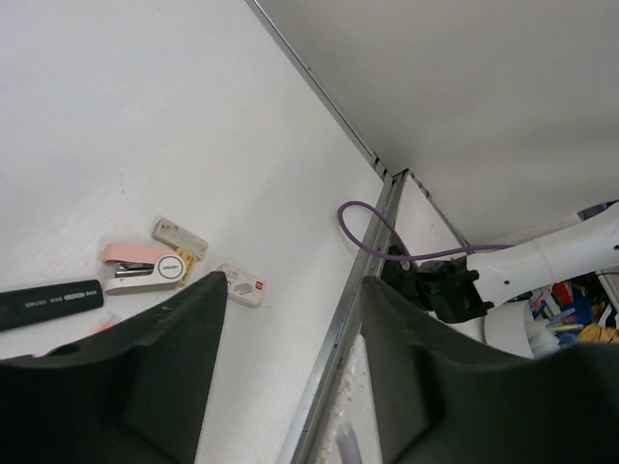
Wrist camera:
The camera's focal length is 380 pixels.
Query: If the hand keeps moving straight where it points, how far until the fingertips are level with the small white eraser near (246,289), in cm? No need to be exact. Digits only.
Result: 13
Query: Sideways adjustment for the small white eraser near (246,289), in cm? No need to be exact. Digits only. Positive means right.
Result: -6
